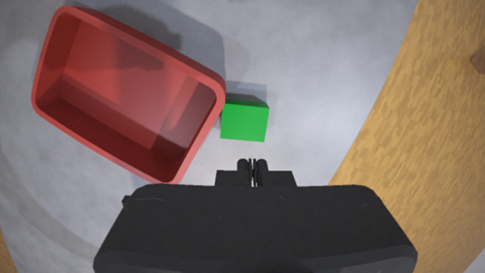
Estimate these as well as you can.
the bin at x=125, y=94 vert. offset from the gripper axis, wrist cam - Up by 22 mm
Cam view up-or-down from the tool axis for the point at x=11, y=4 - Up
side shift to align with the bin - Left by 145 mm
